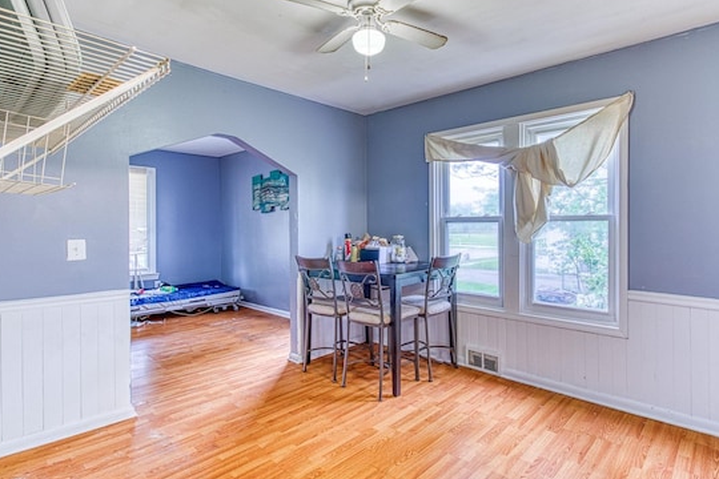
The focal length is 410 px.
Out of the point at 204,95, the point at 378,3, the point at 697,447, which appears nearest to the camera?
the point at 378,3

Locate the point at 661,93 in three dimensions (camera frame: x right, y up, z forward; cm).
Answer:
(186, 90, 239)

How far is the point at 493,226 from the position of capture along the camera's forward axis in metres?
3.31

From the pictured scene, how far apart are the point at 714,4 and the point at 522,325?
88.9 inches

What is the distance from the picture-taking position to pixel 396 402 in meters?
2.82

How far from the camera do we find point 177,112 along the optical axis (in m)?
2.92

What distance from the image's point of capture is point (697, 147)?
227 cm

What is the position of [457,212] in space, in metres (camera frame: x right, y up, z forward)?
(0.87, 0.24, 3.55)

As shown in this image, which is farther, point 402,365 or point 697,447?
point 402,365

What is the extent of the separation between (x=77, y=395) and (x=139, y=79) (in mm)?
2241

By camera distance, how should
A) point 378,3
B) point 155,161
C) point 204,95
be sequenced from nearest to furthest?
point 378,3 → point 204,95 → point 155,161

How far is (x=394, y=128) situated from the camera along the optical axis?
3954 millimetres

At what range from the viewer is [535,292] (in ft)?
10.0

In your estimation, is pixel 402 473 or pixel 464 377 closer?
pixel 402 473

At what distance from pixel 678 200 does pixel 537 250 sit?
0.95 m

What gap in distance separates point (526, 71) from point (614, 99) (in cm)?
68

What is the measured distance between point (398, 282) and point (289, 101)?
187cm

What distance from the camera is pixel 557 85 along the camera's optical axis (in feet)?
9.34

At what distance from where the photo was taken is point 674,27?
7.38 feet

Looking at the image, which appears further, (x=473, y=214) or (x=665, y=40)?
(x=473, y=214)

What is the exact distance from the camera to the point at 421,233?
376cm

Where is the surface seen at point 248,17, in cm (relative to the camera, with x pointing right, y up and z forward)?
(-61, 123, 229)

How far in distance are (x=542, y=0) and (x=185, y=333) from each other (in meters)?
4.52
